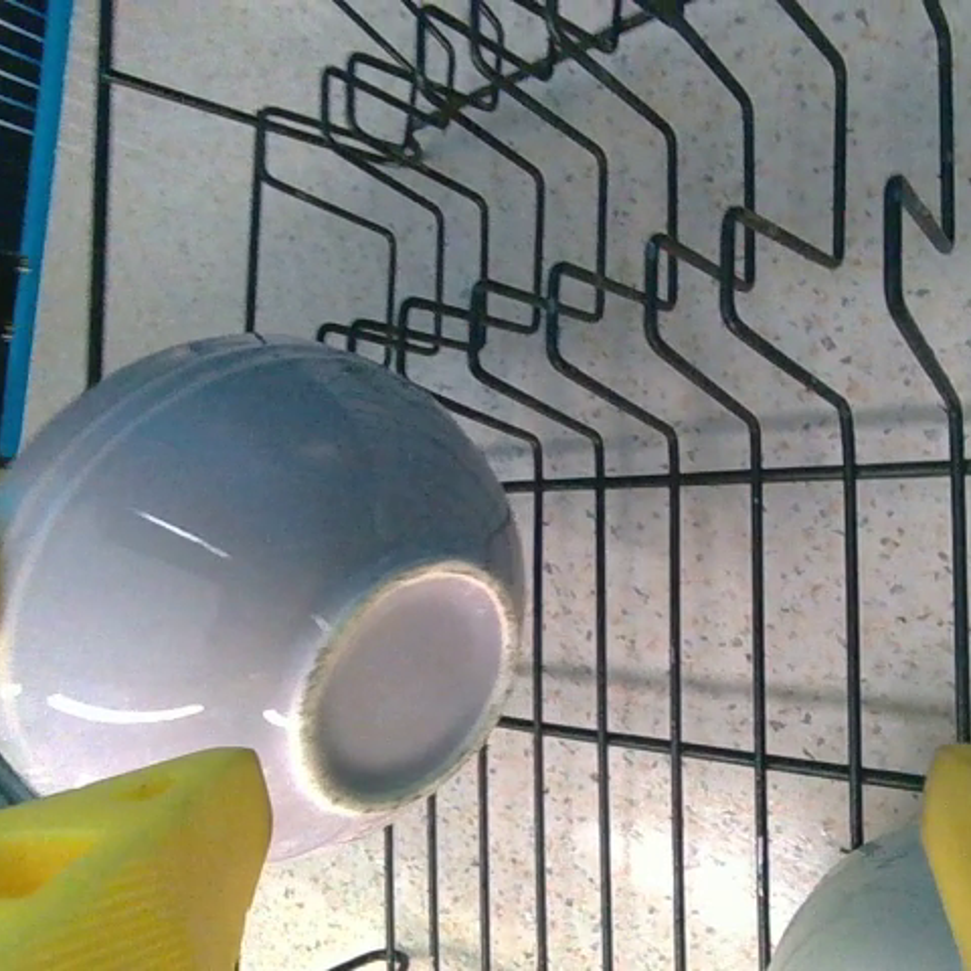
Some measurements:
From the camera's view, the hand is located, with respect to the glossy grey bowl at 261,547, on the right.
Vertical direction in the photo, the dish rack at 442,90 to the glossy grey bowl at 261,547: down.
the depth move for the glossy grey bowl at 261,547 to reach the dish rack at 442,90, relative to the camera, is farther
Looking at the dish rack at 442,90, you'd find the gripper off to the right in this shot.
